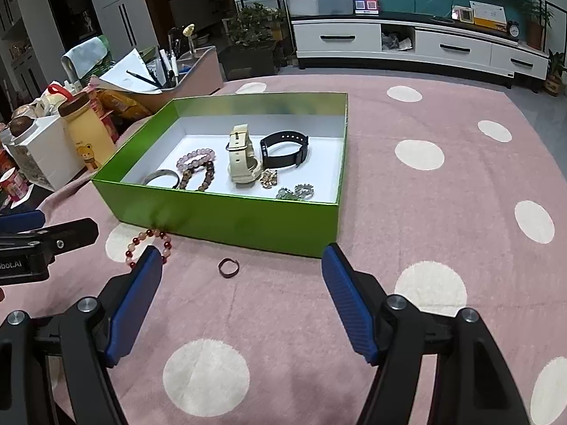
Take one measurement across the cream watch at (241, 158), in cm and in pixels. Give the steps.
Physical span ≈ 6.6 cm
Edges: (231, 131), (250, 182)
Apparent span = √((250 − 231)² + (182 − 131)²) = 54 px
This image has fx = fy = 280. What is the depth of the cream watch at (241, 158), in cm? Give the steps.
Depth = focal length × physical span ÷ apparent span = 280 × 6.6 ÷ 54 = 34.2 cm
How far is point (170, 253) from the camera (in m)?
0.286
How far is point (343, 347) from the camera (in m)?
0.174
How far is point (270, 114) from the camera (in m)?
0.396
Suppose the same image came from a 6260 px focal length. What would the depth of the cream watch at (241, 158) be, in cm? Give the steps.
Depth = focal length × physical span ÷ apparent span = 6260 × 6.6 ÷ 54 = 765.1 cm
